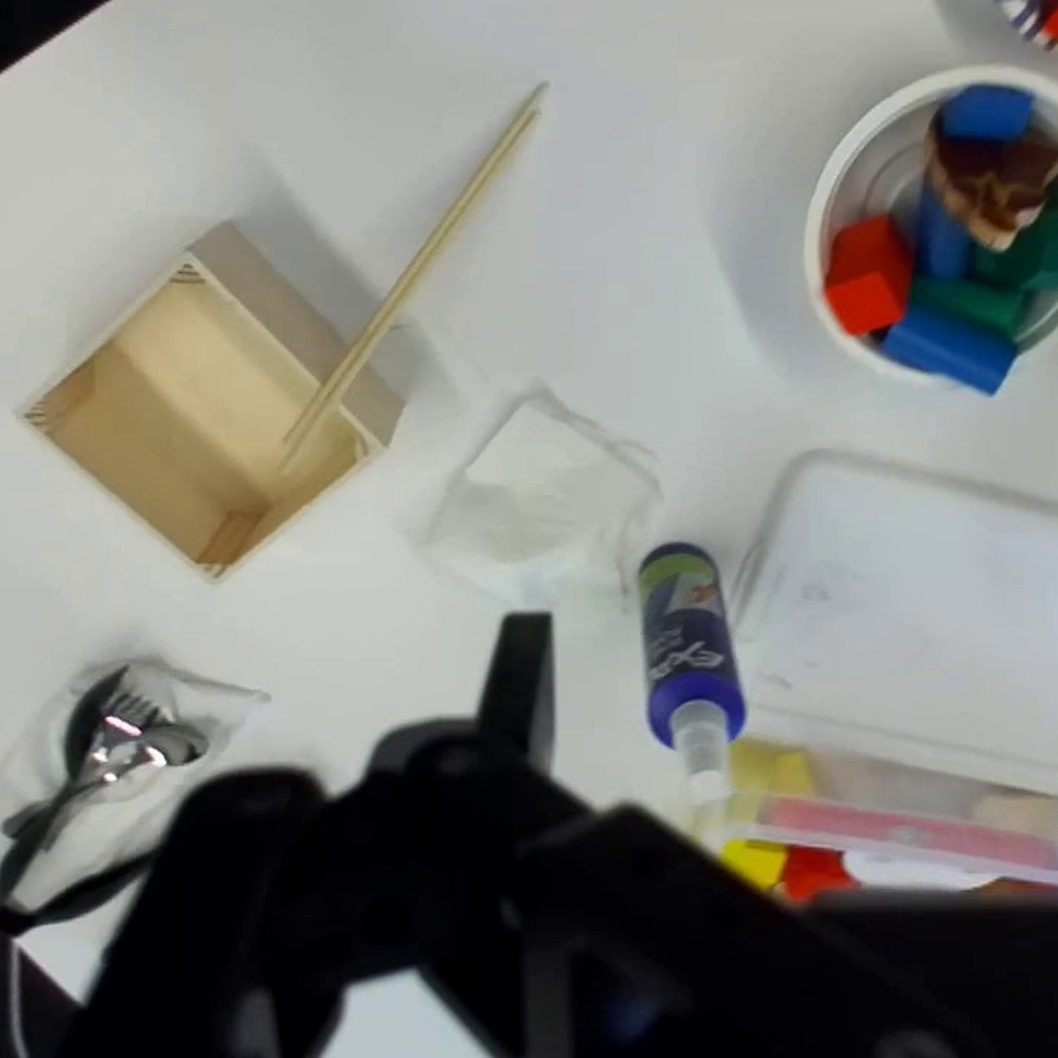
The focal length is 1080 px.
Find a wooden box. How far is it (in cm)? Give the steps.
Pixel: (182, 398)
Edges: (128, 504), (319, 315)
Apparent size = √((319 − 128)² + (504 − 315)²) = 269 px
True size ≈ 14.6 cm
Distance = focal length × true size / apparent size = 1080 × 14.6 / 269 = 58.6 cm
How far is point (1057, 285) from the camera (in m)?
0.53
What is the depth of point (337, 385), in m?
0.54
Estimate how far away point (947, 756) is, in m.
0.72
